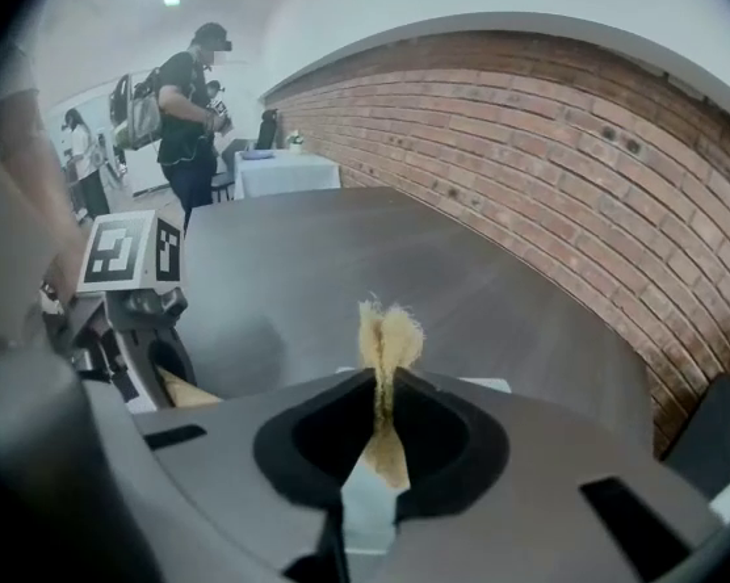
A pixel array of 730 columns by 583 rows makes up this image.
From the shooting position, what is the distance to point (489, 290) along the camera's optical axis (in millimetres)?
375

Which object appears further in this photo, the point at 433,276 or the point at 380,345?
the point at 433,276

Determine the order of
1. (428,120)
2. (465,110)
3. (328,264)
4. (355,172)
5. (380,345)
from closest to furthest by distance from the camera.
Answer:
1. (380,345)
2. (328,264)
3. (465,110)
4. (428,120)
5. (355,172)

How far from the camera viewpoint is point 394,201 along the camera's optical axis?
68.1 cm

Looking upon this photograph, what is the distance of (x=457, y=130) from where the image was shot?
50.3cm

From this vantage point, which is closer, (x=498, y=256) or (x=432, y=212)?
(x=498, y=256)

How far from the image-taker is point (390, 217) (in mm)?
570

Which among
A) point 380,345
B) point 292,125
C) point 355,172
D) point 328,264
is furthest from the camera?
point 292,125

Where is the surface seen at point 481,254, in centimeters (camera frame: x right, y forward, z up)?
(31.8, 48.5, 9.9)

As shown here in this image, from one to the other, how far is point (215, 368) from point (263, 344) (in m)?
0.066

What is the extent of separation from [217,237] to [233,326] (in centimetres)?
27.3

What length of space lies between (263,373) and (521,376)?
0.354 m

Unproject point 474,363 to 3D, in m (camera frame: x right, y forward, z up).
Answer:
(0.154, 0.255, -0.106)

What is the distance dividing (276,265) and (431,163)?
2.175 ft

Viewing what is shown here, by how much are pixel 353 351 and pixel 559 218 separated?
610 millimetres

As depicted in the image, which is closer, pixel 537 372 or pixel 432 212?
pixel 537 372

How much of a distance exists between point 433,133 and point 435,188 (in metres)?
0.213

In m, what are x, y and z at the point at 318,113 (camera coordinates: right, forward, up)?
(-0.379, 1.141, 1.306)

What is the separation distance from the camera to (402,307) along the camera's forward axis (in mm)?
317

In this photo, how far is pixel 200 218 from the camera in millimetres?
449

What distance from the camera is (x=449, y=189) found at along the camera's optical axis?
0.619 meters

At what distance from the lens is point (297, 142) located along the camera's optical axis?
1.209 meters

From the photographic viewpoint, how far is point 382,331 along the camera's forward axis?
0.121 meters
